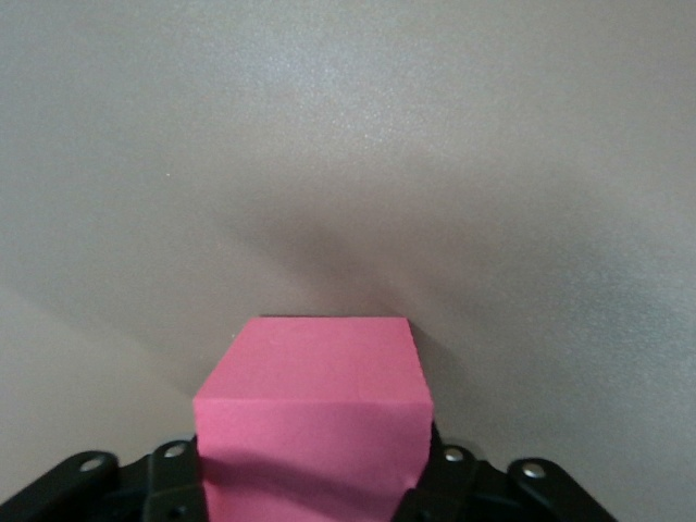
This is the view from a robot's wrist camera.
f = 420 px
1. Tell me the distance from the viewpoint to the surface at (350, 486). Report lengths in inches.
4.3 inches
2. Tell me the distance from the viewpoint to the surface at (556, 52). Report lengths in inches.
5.3 inches
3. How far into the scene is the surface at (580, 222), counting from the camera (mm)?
144 millimetres
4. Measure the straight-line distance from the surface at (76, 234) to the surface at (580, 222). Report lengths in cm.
19.0 centimetres
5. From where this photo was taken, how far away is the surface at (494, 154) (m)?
0.142 metres
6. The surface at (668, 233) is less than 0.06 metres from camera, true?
no
